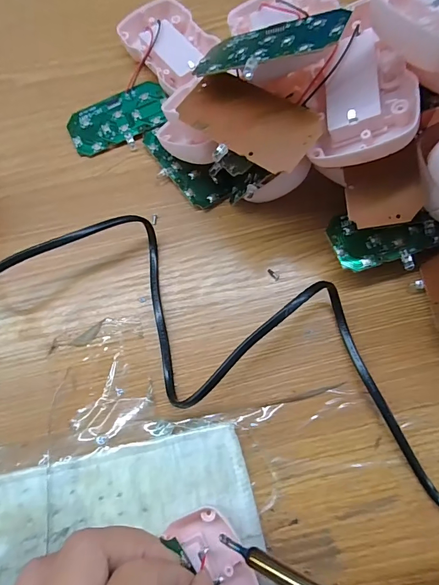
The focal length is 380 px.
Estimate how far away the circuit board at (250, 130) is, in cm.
19.2
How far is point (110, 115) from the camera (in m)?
0.268
